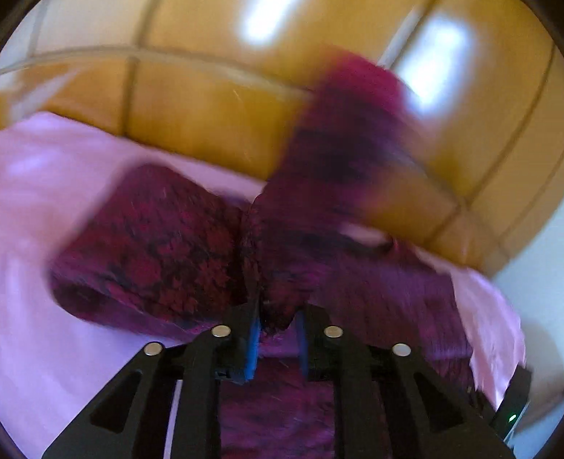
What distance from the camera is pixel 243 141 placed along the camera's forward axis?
0.379 m

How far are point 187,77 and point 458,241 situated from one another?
820 millimetres

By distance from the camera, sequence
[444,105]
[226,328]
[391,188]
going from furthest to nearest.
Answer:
[391,188] → [444,105] → [226,328]

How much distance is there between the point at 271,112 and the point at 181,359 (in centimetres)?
37.5

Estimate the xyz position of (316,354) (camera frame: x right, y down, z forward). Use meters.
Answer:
(0.012, 0.042, 0.067)

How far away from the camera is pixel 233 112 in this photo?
34.1 centimetres

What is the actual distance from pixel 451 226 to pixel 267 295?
0.644m

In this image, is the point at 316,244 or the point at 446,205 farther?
the point at 446,205

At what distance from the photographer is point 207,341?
0.066 meters

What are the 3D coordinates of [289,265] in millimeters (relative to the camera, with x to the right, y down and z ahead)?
(3, 16, 99)

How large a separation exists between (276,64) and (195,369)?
0.388m

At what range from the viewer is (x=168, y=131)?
14.01 inches

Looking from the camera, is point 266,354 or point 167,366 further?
point 266,354

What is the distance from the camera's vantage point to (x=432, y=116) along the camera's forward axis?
323mm

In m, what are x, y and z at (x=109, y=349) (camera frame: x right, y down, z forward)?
(-0.122, 0.083, 0.104)

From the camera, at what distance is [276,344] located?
5.44 inches

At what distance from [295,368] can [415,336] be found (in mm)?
154

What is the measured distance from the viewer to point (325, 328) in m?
0.077

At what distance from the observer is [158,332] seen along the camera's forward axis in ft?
0.405

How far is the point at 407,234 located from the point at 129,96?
2.359 feet

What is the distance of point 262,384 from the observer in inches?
5.07

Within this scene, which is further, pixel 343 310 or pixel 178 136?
pixel 178 136

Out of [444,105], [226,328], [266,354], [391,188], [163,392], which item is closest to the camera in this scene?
[163,392]
